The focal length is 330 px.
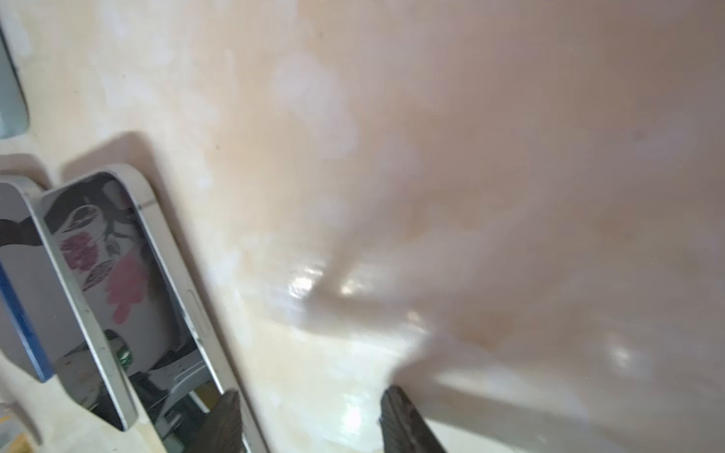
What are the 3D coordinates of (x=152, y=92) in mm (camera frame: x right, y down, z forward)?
(-64, -39, 91)

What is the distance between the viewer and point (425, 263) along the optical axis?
8.2 cm

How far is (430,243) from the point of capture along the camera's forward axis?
0.08m

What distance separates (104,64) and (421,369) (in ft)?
0.43

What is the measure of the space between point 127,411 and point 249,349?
0.12m

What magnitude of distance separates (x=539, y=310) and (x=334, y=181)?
0.05 m

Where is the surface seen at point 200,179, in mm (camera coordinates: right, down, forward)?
(-51, -14, 96)

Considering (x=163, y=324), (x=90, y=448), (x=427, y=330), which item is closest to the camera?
(x=427, y=330)

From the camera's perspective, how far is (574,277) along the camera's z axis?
0.240 feet

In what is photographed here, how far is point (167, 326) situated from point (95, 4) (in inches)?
4.15

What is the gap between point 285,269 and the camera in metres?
0.10

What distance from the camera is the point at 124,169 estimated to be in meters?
0.10

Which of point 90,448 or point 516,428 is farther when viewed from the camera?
point 90,448

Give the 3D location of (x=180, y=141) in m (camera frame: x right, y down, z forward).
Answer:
(-0.057, -0.025, 0.094)

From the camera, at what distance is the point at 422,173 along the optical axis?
2.95 inches

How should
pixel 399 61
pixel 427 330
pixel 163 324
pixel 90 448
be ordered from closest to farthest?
pixel 399 61, pixel 427 330, pixel 163 324, pixel 90 448

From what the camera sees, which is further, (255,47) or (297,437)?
(297,437)

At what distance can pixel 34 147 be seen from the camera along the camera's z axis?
123 mm

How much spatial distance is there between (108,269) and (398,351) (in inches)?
4.30

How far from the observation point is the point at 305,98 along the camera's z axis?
77 mm

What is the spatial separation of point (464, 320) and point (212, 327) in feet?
0.29

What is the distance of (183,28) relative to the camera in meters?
0.08
